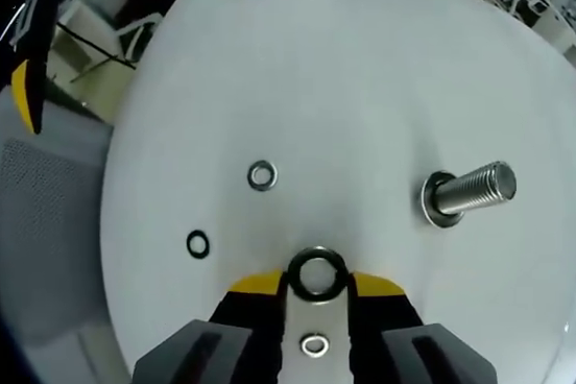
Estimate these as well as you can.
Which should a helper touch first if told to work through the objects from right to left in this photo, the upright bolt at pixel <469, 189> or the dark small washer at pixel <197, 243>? The upright bolt
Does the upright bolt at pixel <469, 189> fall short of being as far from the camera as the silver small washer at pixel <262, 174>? Yes
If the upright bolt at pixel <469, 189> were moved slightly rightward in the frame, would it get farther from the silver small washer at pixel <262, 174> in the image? Yes
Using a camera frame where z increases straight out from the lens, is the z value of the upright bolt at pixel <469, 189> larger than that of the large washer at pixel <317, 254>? No
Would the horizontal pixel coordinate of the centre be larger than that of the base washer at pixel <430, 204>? No
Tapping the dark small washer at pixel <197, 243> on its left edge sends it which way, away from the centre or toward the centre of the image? Toward the centre
